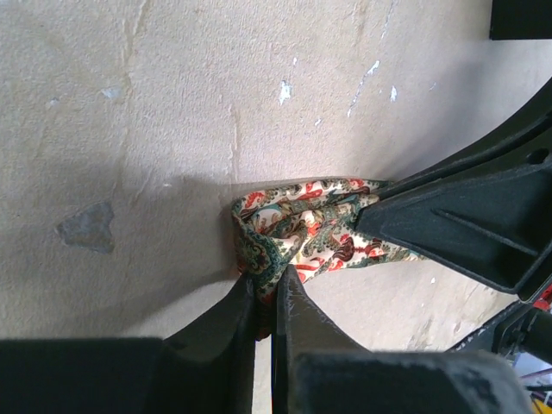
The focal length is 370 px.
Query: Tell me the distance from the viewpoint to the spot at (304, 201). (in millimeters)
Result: The camera is 163 mm from the spot at (304, 201).
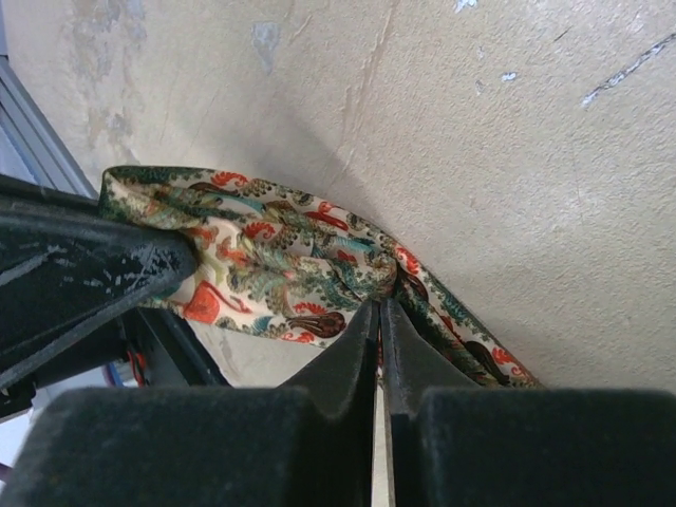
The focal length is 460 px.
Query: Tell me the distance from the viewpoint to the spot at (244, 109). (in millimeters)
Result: The camera is 190 mm from the spot at (244, 109).
